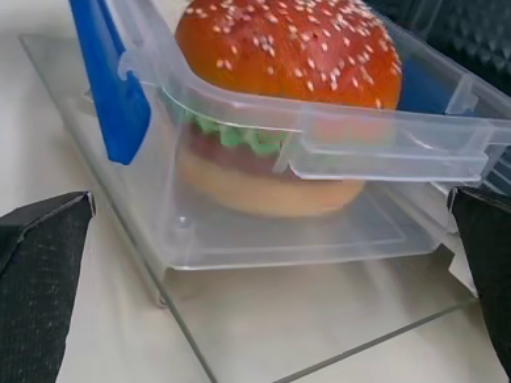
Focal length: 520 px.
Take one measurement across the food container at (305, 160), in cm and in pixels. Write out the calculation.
Actual size ≈ 20.4 cm
Edge pixels: (72, 9), (435, 244)
Apparent size = √((435 - 72)² + (244 - 9)²) = 432 px
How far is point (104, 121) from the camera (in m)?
0.190
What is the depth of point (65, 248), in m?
0.088
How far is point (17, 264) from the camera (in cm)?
7.0
